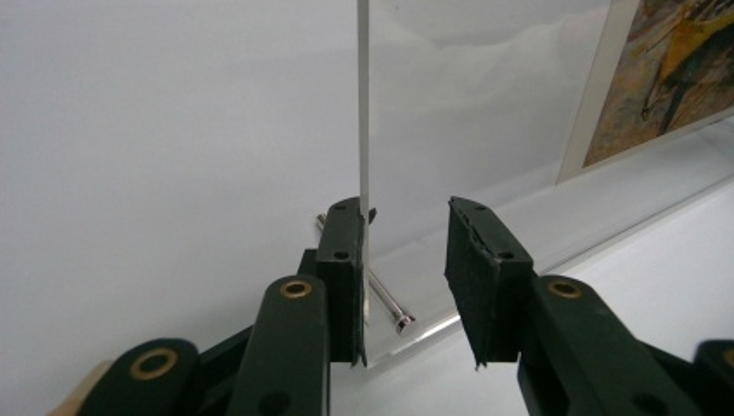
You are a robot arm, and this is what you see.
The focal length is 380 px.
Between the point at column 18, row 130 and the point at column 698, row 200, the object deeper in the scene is the point at column 698, row 200.
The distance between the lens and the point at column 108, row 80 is 20.2 centimetres.
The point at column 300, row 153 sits 19.5 centimetres from the camera.
